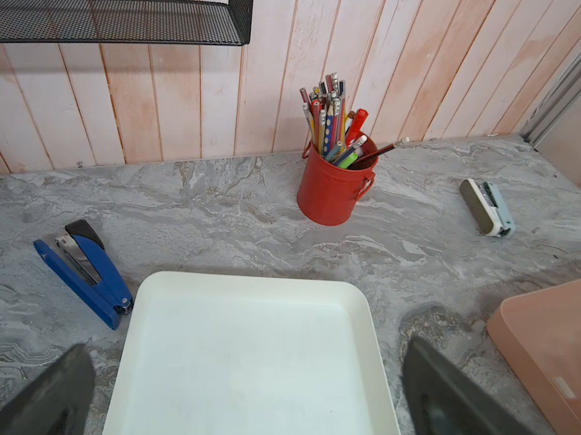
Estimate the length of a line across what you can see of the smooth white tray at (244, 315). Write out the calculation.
Physical size ≈ 27.2 cm
Edge pixels: (121, 359), (382, 359)
Size in pixels = 382 - 121 = 261 px
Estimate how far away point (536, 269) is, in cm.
46.6
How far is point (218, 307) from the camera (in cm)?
38.5
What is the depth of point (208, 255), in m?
0.435
